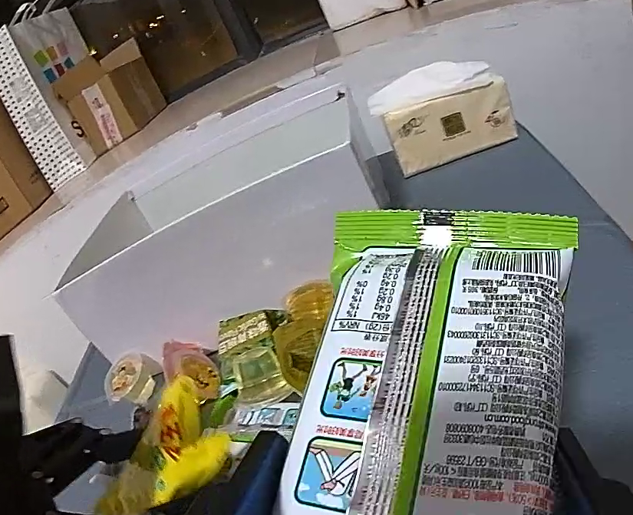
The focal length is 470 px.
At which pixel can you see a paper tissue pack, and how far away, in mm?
[450,124], 467 mm

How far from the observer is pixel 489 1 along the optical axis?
60.9 centimetres

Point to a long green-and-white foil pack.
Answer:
(435, 462)

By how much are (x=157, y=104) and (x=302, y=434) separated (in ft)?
3.74

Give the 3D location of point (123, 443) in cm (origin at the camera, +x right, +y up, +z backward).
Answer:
(-13.3, -11.6, -27.9)

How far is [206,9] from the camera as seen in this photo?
104.9 centimetres

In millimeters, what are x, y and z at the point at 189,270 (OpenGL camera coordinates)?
(-98, -8, -354)

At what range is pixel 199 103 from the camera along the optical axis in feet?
2.73

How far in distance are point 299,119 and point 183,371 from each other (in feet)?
0.94

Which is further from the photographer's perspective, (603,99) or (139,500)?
(603,99)

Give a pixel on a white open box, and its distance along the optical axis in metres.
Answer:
(220, 247), 0.343 metres

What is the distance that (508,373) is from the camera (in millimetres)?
98

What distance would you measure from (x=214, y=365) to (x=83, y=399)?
194 mm

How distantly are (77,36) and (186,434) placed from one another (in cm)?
117.5

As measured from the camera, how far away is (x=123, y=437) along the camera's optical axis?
28.1cm

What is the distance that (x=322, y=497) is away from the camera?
92 millimetres

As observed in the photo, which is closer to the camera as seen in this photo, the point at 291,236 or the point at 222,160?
the point at 291,236

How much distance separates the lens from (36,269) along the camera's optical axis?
2.498 ft

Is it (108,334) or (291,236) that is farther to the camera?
(108,334)

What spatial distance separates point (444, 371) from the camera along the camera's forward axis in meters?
0.10
